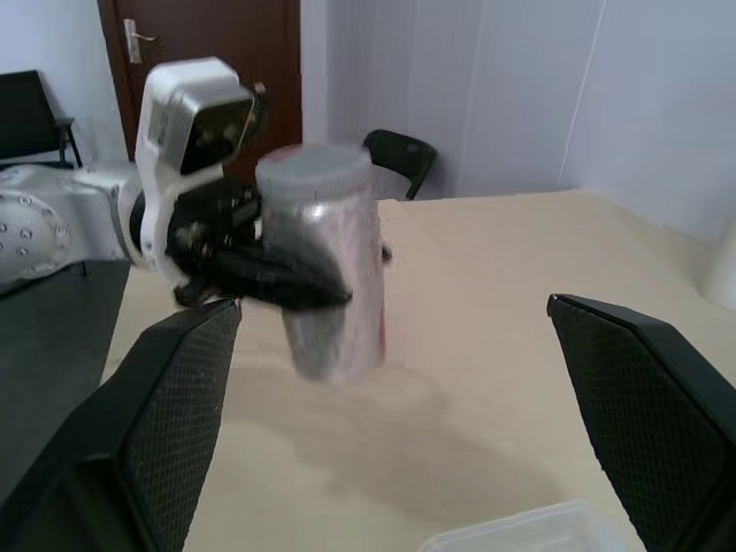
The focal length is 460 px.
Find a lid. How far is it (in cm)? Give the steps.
Pixel: (297, 173)
Endpoints: (255, 173), (370, 173)
Size in the image = 370 - 255 = 115 px
Real size ≈ 4.9 cm
Depth = focal length * real size / size in the image = 460 * 4.9 / 115 = 19.6 cm
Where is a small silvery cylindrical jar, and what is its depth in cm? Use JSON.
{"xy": [320, 209], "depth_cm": 19.1}
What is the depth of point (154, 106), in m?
0.195
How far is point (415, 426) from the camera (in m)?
0.338
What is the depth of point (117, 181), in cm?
25.6
